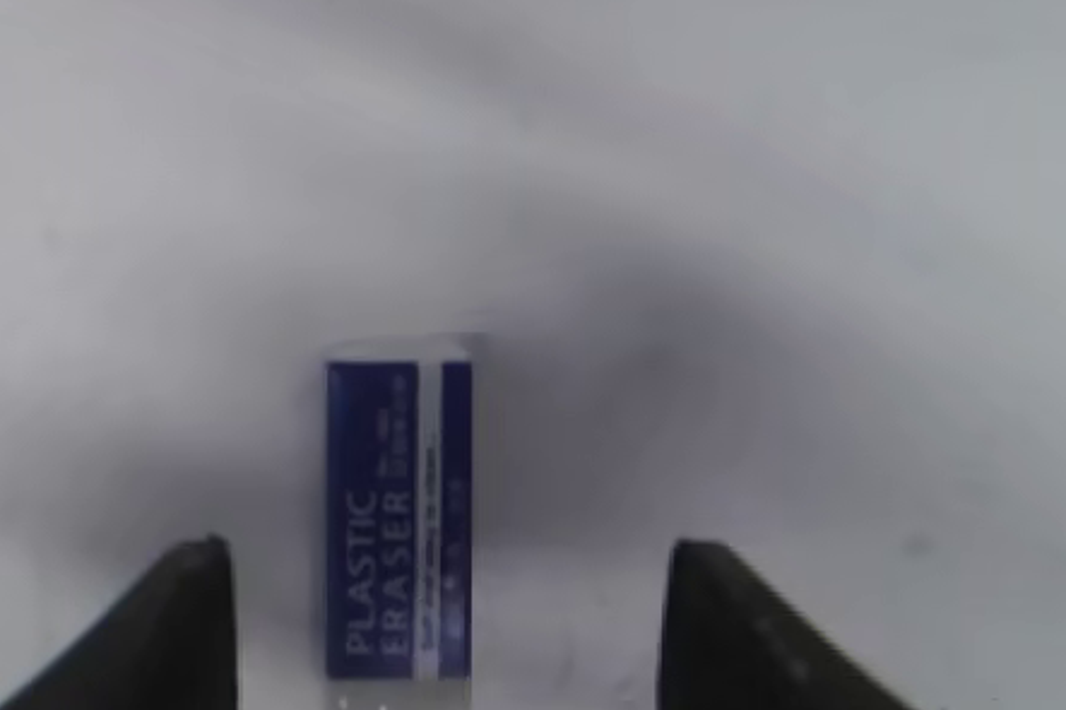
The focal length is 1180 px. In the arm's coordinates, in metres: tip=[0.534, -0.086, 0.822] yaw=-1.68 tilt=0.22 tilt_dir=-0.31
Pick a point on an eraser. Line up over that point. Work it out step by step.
Eraser: pixel (403, 523)
Going straight down, the gripper lands at: (431, 539)
Offset right in the picture ≈ -0.004 m
Offset up in the picture ≈ 0.003 m
Picture right, in the arm's axes = (cos(yaw), sin(yaw)) = (cos(-1.68), sin(-1.68)) = (-0.109, -0.994)
Picture up, in the arm's axes = (-sin(yaw), cos(yaw)) = (0.994, -0.109)
Move = offset right × picture right + offset up × picture up = -0.004 × (-0.109, -0.994) + 0.003 × (0.994, -0.109) = (0.003, 0.004) m
New position = tip + move = (0.534, -0.086) + (0.003, 0.004) = (0.537, -0.082) m
Distance to move = √(0.003² + 0.004²) = 0.005 m
Lined up to begin with (within 0.02 m)? 0.005 < 0.02, so yes
